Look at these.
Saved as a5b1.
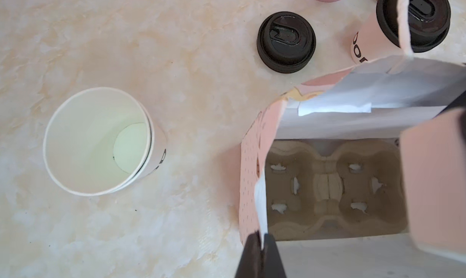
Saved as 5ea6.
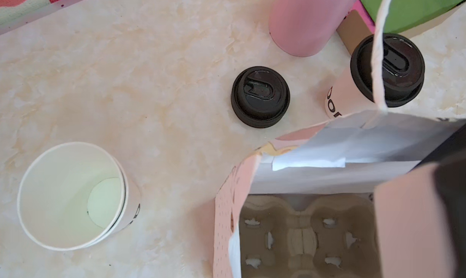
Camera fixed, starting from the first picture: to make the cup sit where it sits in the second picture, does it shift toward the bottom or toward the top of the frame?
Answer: toward the bottom
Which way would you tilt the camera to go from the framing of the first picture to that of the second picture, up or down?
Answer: up
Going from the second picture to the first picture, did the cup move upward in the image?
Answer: yes
